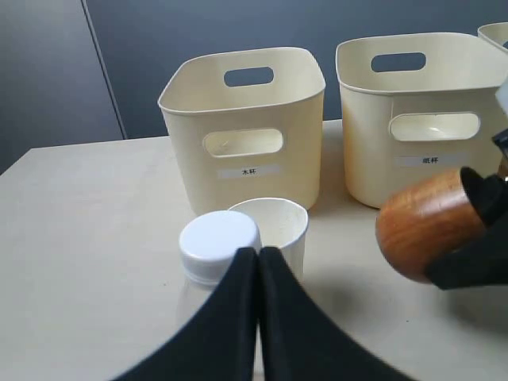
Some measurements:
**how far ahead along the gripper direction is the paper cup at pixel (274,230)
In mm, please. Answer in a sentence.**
Moving straight along its axis, the tool tip reaches the level of the paper cup at pixel (274,230) after 204 mm.

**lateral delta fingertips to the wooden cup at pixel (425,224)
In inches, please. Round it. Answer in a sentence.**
The arm's lateral step to align the jaws with the wooden cup at pixel (425,224) is 5 in to the right.

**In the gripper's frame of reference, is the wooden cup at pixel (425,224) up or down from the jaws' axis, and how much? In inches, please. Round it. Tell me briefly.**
It's 2 in down.

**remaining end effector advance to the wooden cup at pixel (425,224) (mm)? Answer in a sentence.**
Ignoring sideways offset, the wooden cup at pixel (425,224) is ahead of the fingertips along the tool axis by 137 mm.

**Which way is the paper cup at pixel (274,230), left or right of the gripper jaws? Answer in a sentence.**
In this image, the paper cup at pixel (274,230) sits on the gripper's right.

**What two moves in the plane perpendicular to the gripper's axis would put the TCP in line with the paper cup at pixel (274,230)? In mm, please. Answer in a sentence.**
It's 17 mm to the right and 97 mm down in the gripper's frame.

